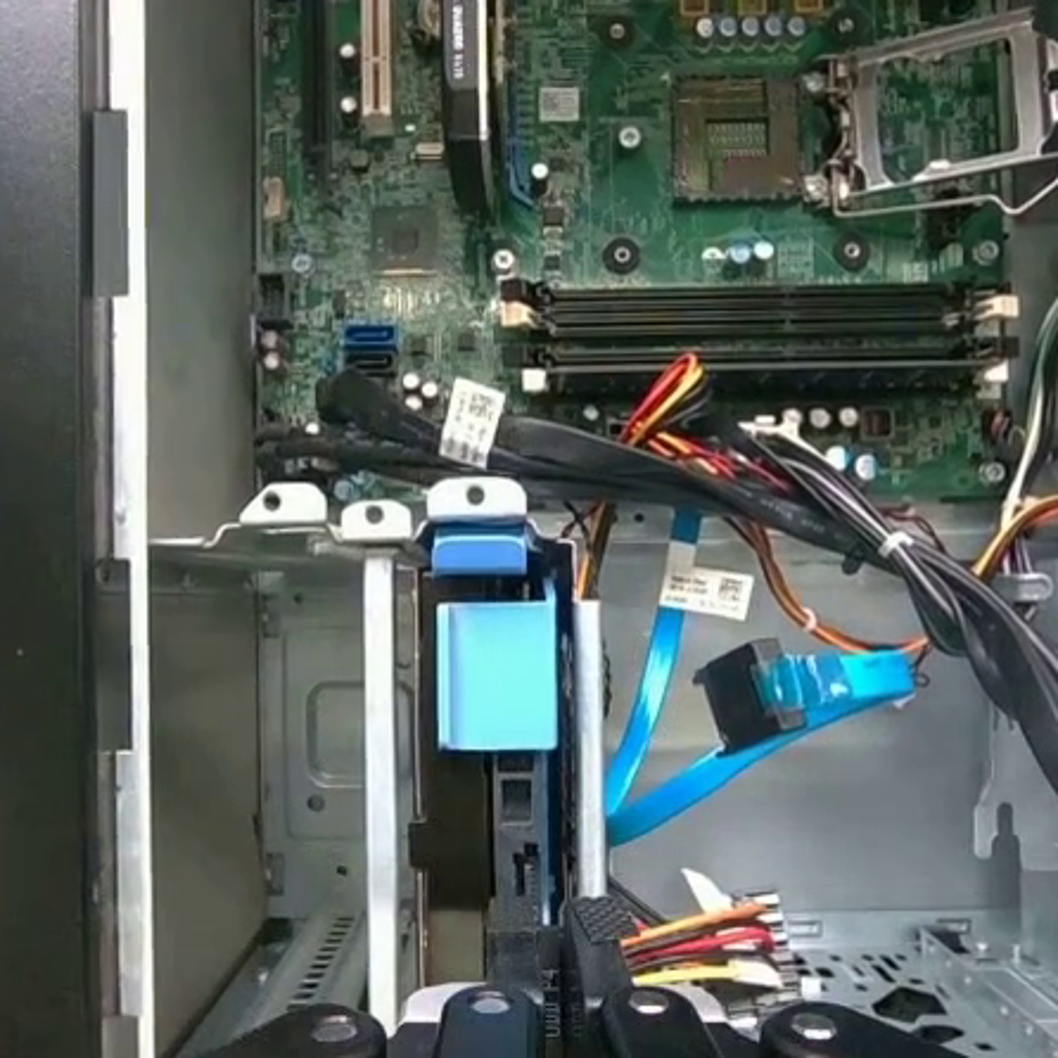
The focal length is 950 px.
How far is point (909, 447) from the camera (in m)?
0.304
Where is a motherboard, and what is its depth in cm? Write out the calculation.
Location: (537, 200)
Edges: (259, 249), (1004, 249)
Size in pixels = 1004 - 259 = 745 px
True size ≈ 24.2 cm
Depth = focal length × true size / size in pixels = 950 × 24.2 / 745 = 30.9 cm
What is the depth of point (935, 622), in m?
0.239
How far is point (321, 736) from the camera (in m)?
0.319
